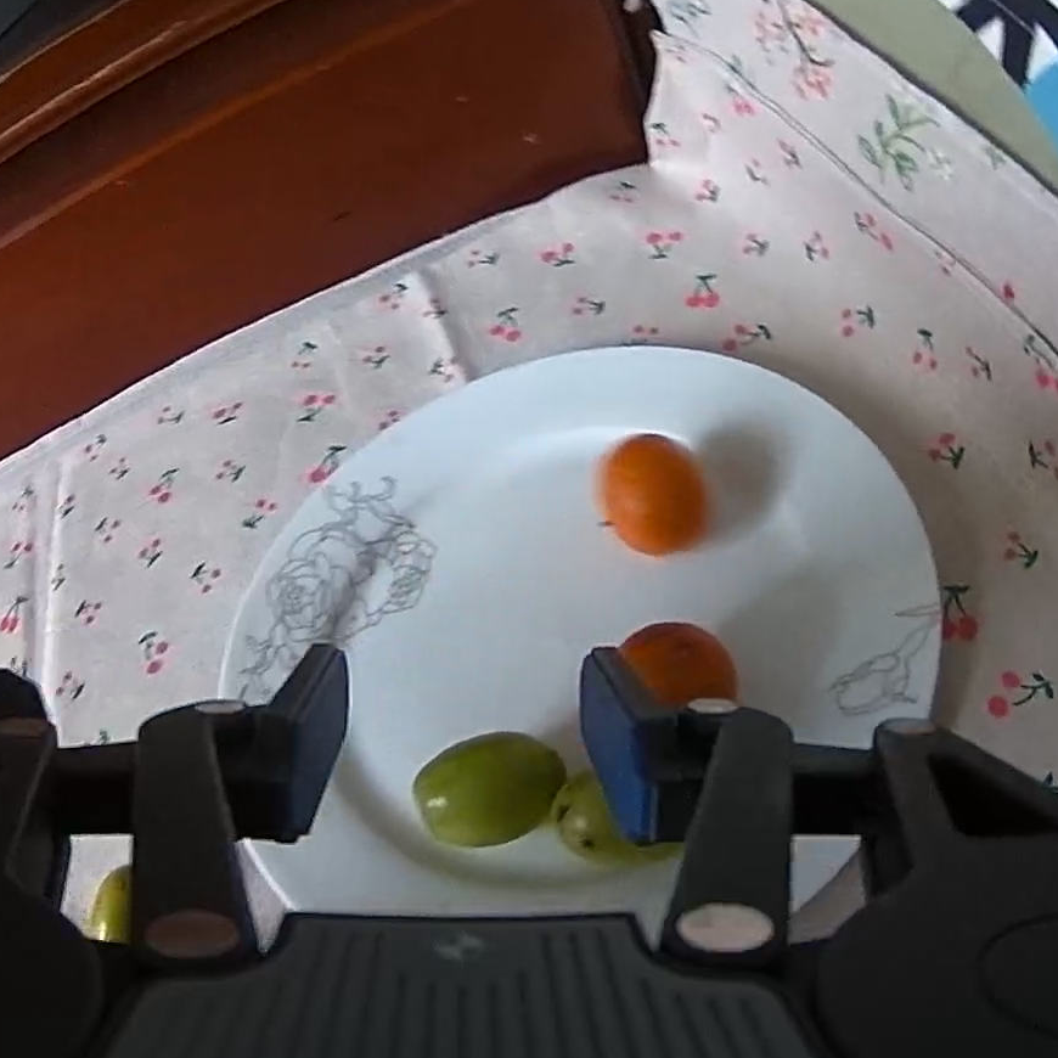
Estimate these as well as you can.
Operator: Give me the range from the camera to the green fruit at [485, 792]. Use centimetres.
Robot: 19.9
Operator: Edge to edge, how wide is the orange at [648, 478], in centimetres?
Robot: 2.9
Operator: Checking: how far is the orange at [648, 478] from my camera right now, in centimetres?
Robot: 24.1
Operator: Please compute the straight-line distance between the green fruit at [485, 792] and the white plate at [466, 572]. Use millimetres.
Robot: 86
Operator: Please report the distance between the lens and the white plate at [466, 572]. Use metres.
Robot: 0.273
